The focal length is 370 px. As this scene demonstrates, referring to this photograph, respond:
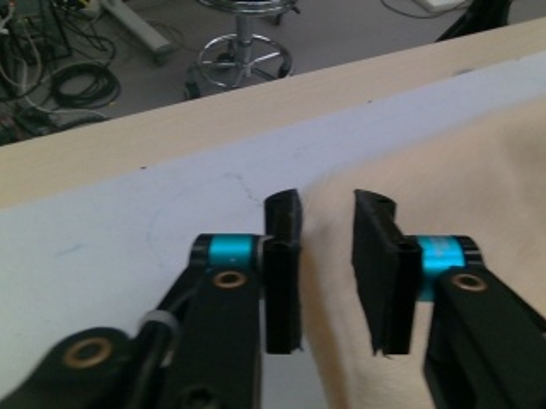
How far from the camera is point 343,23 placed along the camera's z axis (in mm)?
1565

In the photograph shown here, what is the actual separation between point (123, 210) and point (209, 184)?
2.23 inches

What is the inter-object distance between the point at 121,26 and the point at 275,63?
64.2 cm

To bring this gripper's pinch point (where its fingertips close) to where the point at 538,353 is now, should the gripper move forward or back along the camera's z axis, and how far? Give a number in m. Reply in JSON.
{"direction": "back", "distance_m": 0.063}

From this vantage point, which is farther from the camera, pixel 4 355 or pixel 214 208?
pixel 214 208

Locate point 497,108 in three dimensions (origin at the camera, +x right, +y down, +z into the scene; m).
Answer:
(0.206, -0.089, 0.329)

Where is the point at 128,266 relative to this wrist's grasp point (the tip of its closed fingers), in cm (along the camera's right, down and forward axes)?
(-9.8, 2.9, 10.5)

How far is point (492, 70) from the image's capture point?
0.368 metres

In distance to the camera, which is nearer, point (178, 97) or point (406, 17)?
point (178, 97)

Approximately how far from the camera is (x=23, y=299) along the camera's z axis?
20.4 cm

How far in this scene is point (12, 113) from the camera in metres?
1.140

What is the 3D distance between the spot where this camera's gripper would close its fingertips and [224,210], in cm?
14.0

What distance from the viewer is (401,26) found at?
5.206 feet

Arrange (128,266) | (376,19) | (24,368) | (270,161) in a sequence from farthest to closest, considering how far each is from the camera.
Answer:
(376,19) → (270,161) → (128,266) → (24,368)

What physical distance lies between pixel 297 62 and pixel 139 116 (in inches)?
46.34

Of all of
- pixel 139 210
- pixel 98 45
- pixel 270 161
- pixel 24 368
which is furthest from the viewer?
pixel 98 45

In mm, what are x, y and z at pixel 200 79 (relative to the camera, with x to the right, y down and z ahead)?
(-241, -420, 1251)

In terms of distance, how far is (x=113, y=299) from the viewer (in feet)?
0.676

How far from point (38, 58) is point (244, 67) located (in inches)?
27.40

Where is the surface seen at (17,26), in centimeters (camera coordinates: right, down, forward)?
(-79.5, -55.8, 118.8)

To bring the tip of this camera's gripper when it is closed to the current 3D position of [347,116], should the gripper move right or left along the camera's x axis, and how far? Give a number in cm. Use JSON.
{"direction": "right", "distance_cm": 4.7}

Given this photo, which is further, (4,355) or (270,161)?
(270,161)

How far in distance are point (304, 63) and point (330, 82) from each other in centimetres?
110.4

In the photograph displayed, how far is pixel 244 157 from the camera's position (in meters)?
0.274

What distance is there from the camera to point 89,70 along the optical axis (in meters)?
1.291

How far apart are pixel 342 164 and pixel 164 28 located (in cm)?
146.7

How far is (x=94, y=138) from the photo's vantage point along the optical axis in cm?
28.6
